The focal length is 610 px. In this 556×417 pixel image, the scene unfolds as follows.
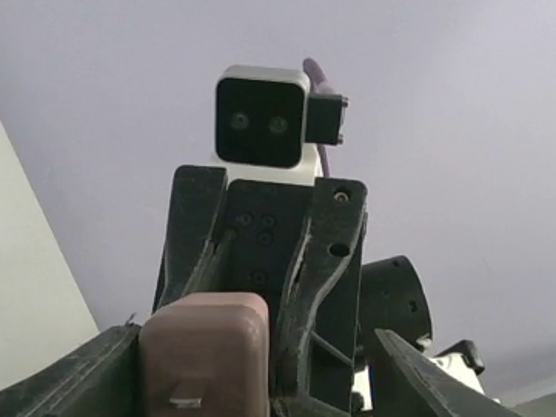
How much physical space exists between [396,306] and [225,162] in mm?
116

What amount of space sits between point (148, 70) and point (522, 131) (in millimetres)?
503

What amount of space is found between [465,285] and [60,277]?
0.556 m

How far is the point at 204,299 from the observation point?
0.138m

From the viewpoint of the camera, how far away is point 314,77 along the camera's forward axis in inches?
11.67

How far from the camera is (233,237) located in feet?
0.828

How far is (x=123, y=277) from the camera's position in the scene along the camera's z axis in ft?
2.673

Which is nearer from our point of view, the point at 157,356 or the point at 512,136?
the point at 157,356

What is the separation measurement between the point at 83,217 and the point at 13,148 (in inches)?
4.94

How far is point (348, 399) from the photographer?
0.220 meters

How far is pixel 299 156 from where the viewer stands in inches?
11.14

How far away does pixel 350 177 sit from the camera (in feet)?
2.727

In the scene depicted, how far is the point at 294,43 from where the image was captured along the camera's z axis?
0.789 m

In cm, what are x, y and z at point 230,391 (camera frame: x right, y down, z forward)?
(-1.0, 3.9, 12.5)

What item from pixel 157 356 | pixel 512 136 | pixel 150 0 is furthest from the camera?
pixel 512 136

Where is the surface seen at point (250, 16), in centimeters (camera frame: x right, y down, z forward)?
(-3.5, -23.8, 77.8)

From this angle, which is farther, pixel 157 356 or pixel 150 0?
pixel 150 0

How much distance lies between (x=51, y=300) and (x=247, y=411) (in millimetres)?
620

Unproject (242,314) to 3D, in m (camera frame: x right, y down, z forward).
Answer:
(-0.008, 0.023, 0.129)

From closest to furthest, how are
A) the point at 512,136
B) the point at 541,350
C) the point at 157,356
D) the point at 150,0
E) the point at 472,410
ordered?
the point at 472,410 → the point at 157,356 → the point at 150,0 → the point at 512,136 → the point at 541,350

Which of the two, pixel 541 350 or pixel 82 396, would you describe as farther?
pixel 541 350

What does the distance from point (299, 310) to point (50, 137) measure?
687mm

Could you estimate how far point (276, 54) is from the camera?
2.584 feet
